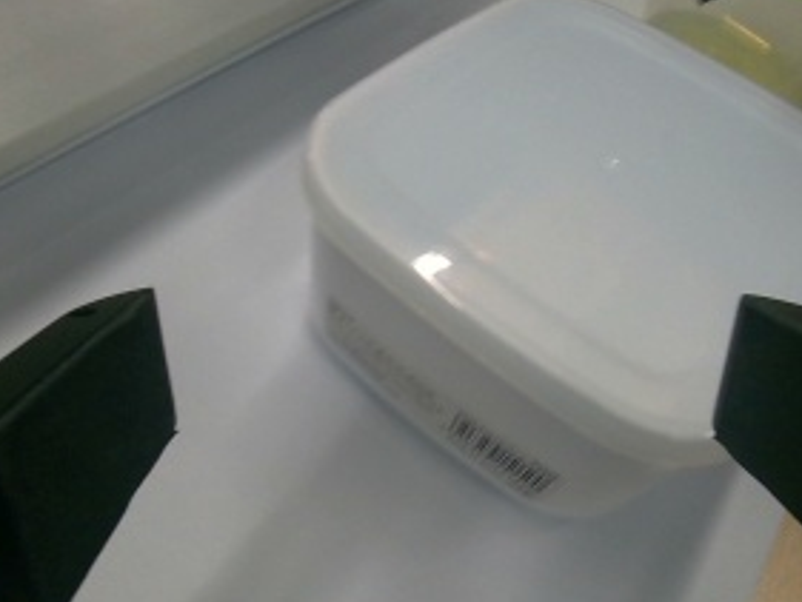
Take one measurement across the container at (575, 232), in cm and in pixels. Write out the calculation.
True size ~ 13.5 cm
Edges: (425, 434), (684, 44)
Apparent size = sqrt((684 - 425)**2 + (434 - 44)**2) = 468 px
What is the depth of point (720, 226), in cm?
14.0
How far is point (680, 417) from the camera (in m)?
0.111
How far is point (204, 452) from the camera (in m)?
0.157
